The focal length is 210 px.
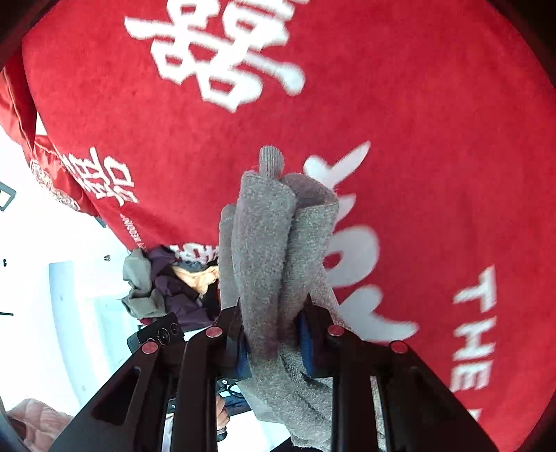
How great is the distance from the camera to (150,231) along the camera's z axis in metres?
0.66

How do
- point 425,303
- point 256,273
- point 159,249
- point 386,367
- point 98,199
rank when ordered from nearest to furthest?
point 386,367, point 256,273, point 425,303, point 98,199, point 159,249

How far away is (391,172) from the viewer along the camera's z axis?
176 millimetres

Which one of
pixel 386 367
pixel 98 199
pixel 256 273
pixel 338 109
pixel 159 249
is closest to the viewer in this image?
pixel 386 367

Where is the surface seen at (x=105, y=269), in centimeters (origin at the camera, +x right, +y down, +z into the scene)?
(-233.7, 47.2, 225.2)

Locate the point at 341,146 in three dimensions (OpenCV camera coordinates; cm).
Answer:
(7.8, -10.2, 22.4)

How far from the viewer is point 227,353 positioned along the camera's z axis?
0.07m

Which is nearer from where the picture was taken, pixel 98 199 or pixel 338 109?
pixel 338 109

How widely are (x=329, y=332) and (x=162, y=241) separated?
79.5 centimetres

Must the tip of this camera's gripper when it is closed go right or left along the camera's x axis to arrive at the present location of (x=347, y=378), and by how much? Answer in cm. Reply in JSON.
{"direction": "right", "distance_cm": 2.3}

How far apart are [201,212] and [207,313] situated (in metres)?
0.70

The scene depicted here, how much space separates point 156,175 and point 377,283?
0.41 m

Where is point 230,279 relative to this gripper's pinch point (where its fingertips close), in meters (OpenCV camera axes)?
(-0.032, -0.005, 0.019)

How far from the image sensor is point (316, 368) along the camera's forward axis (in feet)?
0.23

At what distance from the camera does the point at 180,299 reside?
3.161 feet

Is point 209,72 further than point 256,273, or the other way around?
point 209,72

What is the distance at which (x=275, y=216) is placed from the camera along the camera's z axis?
0.09 metres

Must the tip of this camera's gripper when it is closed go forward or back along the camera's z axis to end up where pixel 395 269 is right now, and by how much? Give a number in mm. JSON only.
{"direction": "forward", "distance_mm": 45}

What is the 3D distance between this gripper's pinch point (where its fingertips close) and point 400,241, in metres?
0.12

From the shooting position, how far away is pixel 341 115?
204 millimetres

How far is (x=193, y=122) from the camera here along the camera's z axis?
23.7cm

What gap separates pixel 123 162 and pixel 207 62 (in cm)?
28.9

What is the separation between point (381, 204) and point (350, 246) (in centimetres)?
6.1

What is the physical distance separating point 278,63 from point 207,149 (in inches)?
6.64

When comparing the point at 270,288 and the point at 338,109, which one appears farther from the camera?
the point at 338,109

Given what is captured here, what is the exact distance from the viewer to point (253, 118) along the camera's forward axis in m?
0.23

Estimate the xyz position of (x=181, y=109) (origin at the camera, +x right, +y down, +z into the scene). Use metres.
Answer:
(-0.115, -0.158, 0.216)
